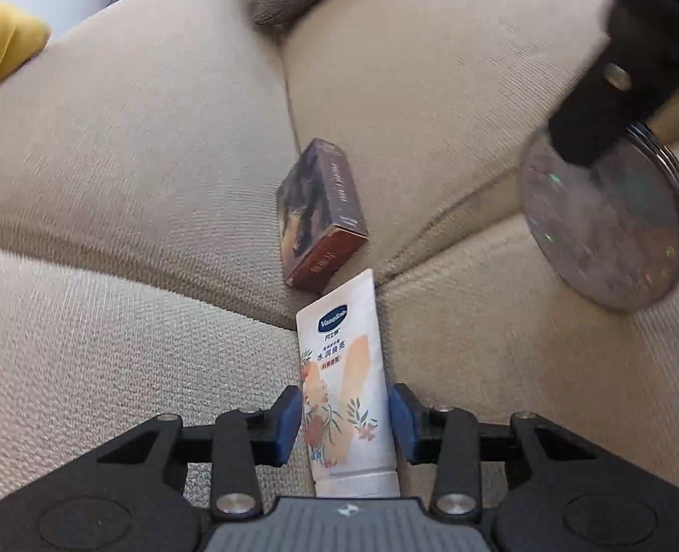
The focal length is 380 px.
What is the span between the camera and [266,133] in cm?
30.4

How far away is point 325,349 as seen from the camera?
0.601 feet

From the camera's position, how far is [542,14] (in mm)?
195

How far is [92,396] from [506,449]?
0.14 metres

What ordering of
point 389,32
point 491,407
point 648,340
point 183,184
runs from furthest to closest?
1. point 389,32
2. point 183,184
3. point 491,407
4. point 648,340

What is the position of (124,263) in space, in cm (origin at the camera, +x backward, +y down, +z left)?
(-16.6, -0.8, 10.6)

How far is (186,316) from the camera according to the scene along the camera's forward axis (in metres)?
0.16

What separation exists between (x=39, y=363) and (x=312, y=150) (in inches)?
8.20

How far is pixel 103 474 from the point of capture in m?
0.06

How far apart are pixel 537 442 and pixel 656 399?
0.06 m

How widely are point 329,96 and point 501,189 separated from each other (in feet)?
0.72

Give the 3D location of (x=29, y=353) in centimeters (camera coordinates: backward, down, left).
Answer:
(-10.4, 2.6, 11.8)

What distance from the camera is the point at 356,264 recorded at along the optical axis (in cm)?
21.7

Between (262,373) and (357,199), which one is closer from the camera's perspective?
(262,373)

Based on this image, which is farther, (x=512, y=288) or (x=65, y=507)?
(x=512, y=288)

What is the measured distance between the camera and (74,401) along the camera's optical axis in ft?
0.35

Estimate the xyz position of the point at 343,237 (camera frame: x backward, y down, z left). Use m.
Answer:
(-0.212, -0.021, -0.002)

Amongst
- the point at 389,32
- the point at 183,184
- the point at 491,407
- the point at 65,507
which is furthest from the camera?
the point at 389,32

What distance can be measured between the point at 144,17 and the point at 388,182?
36.2cm

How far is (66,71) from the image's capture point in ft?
0.66

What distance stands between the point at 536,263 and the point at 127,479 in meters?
0.16

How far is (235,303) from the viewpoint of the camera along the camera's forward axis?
19.9 centimetres

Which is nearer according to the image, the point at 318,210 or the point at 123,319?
the point at 123,319
